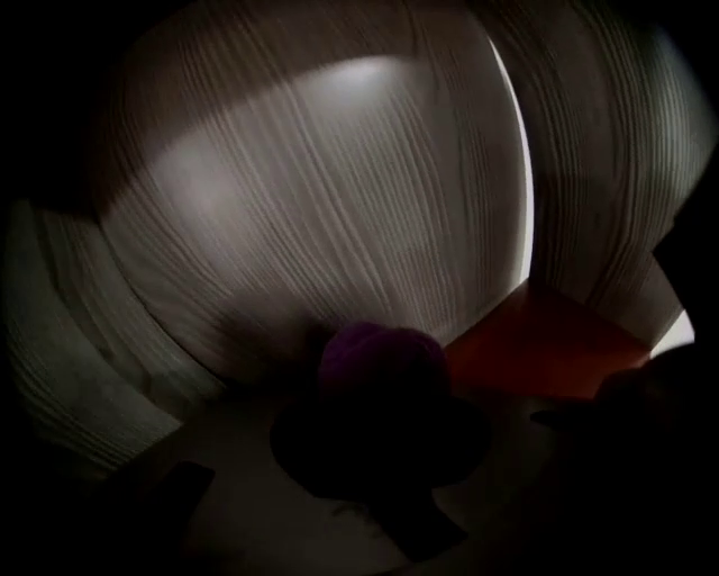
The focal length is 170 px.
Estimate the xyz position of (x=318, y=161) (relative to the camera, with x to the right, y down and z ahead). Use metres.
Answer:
(-0.018, -0.047, 0.054)

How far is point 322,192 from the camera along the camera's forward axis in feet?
0.198

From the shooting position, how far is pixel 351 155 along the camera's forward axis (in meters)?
0.057

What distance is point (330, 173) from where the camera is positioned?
5.8 cm

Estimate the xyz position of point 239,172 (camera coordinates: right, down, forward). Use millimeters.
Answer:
(-45, -40, 45)

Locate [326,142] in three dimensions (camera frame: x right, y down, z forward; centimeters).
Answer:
(-1.5, -5.4, 5.1)

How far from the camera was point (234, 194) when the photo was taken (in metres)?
0.047

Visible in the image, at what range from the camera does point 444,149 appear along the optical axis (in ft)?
0.223

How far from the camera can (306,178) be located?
5.5 cm

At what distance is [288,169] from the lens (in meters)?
0.051

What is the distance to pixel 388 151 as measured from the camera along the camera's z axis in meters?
0.061

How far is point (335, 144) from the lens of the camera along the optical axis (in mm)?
53
